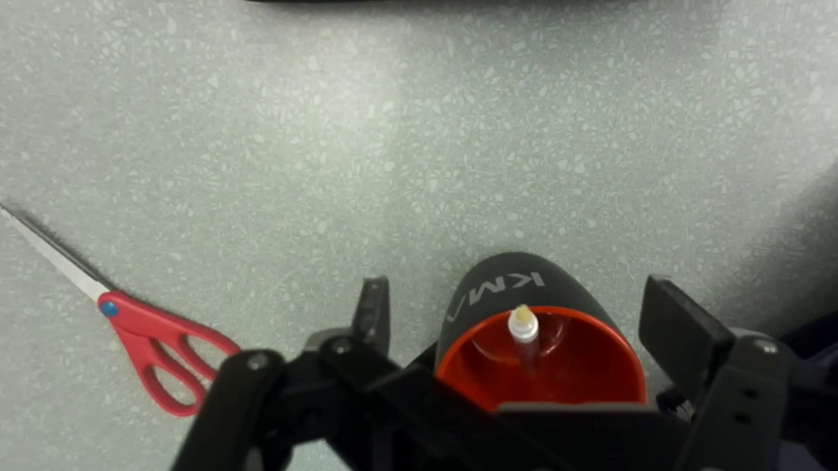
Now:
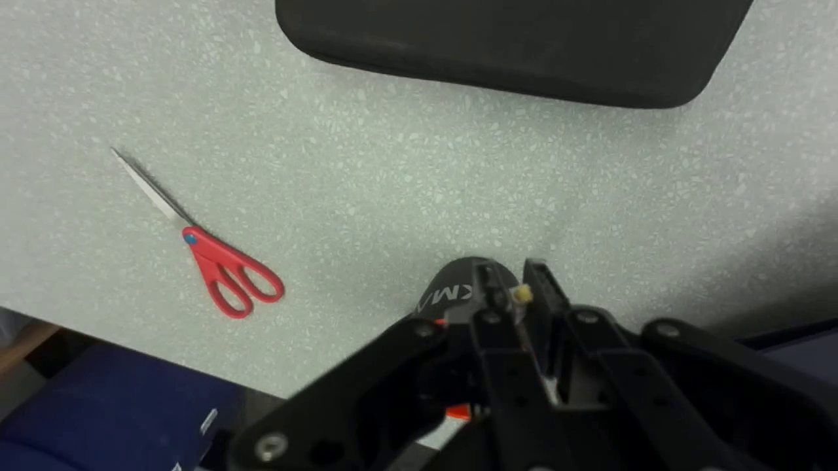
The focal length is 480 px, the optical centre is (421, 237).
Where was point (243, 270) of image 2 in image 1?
[187, 341]
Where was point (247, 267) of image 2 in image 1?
[192, 335]
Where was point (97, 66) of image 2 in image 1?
out of view
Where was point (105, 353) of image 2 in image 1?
out of view
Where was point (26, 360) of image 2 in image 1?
out of view
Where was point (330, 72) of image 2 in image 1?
[270, 41]
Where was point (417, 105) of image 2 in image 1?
[387, 63]
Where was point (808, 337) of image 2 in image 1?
out of view
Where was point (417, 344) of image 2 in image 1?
on the gripper
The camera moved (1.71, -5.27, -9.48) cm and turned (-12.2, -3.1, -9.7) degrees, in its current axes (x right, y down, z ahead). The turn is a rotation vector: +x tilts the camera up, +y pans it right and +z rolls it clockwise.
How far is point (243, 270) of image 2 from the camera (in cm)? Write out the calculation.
Same point in image 1: (187, 341)
Lens distortion: small
With the camera's turn undone = (187, 341) rotated by (12.2, 3.1, 9.7) degrees = (216, 200)
Shift in y = 200 − 270 = -70 px
Pixels from centre = 200 − 237 = -37 px
Depth = (focal length × move down − pixels from centre × move ahead) / shift = (480 × (-5.27) − (-37) × (-9.48)) / (-70) = (-2529.6 − 350.76) / (-70) = -2880.36 / (-70) = 41.1 cm
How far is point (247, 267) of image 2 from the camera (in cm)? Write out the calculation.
Same point in image 1: (192, 335)
Lens distortion: small
With the camera's turn undone = (192, 335) rotated by (12.2, 3.1, 9.7) degrees = (221, 195)
Shift in y = 195 − 267 = -72 px
Pixels from centre = 195 − 237 = -42 px
Depth = (focal length × move down − pixels from centre × move ahead) / shift = (480 × (-5.27) − (-42) × (-9.48)) / (-72) = (-2529.6 − 398.16) / (-72) = -2927.76 / (-72) = 40.7 cm
